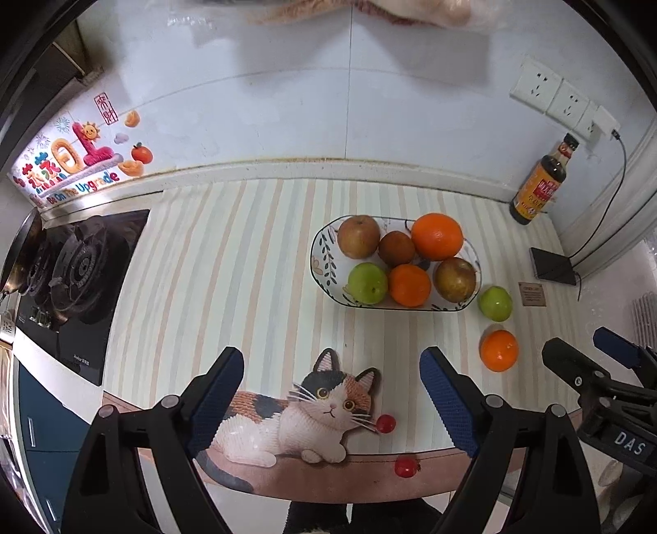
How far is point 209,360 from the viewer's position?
1.093ft

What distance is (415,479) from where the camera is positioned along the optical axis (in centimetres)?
25.8

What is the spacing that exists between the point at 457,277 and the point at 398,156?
25.9cm

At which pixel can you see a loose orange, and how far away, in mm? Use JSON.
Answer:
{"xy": [499, 350], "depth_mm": 293}

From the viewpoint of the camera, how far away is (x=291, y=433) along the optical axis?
0.962 ft

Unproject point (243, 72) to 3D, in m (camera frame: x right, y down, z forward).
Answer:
(-0.132, -0.315, 0.268)

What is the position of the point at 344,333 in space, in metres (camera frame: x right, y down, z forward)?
(0.020, 0.078, 0.353)

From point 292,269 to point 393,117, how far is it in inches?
12.10

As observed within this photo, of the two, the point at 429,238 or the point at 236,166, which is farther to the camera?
the point at 236,166

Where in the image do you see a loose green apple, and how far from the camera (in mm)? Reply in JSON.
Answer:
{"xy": [495, 303], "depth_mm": 326}

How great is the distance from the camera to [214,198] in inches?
18.27

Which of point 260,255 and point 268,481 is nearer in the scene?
point 268,481

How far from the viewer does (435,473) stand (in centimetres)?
26.0

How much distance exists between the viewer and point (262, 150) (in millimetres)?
427

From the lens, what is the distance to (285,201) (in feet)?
1.50

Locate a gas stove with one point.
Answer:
[70,271]

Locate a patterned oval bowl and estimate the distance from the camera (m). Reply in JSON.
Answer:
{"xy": [322, 263], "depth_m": 0.380}

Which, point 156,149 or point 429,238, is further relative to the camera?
point 156,149

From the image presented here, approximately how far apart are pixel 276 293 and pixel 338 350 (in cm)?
12.7

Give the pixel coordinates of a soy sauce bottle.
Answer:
[540,185]

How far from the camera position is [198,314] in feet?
1.19

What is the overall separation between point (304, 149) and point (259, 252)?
0.21 meters
